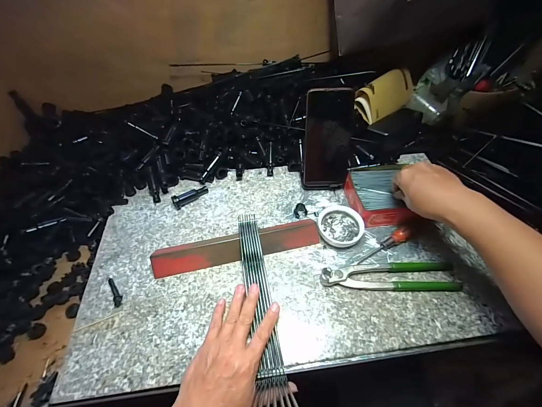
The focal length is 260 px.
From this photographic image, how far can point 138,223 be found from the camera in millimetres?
472

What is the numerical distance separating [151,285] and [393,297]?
14.01 inches

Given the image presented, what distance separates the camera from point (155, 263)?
15.93 inches

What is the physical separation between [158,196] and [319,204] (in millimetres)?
301

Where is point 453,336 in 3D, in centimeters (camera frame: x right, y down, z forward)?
(24.2, 17.5, 35.2)

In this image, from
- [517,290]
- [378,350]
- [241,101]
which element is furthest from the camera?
[241,101]

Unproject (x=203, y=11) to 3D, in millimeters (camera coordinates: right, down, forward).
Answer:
(-137, -392, 535)

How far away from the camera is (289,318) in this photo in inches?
14.44

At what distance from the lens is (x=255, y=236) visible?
41.7cm

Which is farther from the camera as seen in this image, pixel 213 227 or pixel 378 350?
pixel 213 227

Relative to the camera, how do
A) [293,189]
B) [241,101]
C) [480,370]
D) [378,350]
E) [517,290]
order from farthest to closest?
1. [480,370]
2. [241,101]
3. [293,189]
4. [378,350]
5. [517,290]

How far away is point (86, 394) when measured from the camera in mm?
320

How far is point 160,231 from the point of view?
0.459 m

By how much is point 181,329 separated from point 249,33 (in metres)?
0.591

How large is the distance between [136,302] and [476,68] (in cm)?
80.0

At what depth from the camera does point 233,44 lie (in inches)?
23.33

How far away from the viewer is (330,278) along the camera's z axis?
38.5 cm

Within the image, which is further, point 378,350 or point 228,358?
point 378,350

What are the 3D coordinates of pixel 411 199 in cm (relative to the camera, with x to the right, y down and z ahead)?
(19.7, -0.6, 36.9)

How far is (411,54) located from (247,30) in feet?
1.338

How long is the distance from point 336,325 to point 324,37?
23.19 inches

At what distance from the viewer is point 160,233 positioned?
458 millimetres

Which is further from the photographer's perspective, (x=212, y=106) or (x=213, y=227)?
(x=212, y=106)
